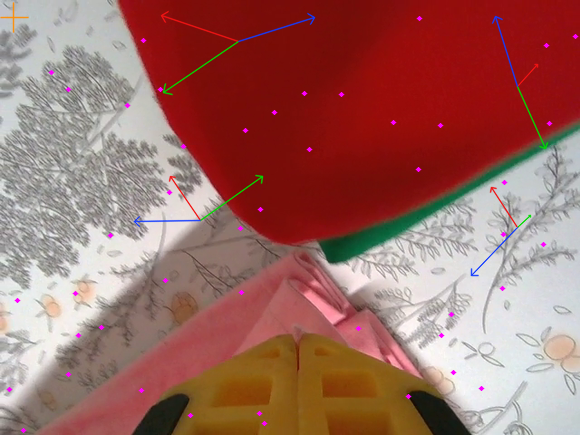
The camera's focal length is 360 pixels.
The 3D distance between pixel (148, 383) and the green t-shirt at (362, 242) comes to 168mm.
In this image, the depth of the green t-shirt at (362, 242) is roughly 122mm.
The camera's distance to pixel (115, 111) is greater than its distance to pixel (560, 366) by 27mm.
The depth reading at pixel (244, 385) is 72mm.
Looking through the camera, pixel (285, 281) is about 175mm away.
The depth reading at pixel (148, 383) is 210mm.
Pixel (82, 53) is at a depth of 185mm.
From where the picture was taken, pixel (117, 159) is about 191mm away.
